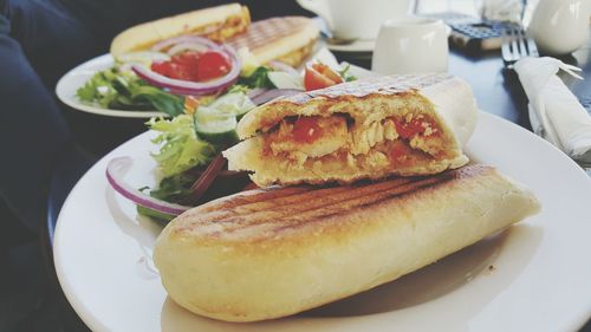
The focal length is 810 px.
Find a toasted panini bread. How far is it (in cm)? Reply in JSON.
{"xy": [328, 240], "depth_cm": 35.3}
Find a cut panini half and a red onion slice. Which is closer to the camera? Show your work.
Cut panini half: at (358, 131), depth ≈ 40.9 cm
Red onion slice: at (193, 85), depth ≈ 57.1 cm
Compare the depths: 40.9 < 57.1
Answer: cut panini half
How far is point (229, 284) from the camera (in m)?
0.345
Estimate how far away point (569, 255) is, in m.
0.354
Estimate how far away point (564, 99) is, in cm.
46.9
